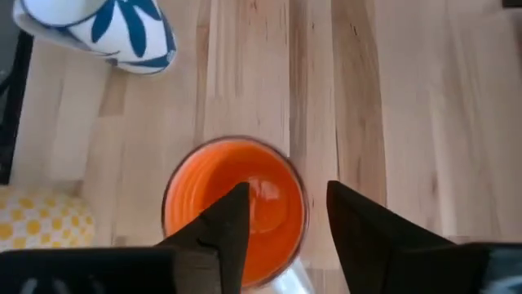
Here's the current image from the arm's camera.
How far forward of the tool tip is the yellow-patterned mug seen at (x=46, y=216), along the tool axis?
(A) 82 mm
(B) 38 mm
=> (A)
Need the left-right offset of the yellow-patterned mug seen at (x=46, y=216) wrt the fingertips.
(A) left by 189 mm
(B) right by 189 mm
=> (A)
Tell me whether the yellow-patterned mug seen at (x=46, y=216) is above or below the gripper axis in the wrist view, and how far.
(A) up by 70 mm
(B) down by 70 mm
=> (B)
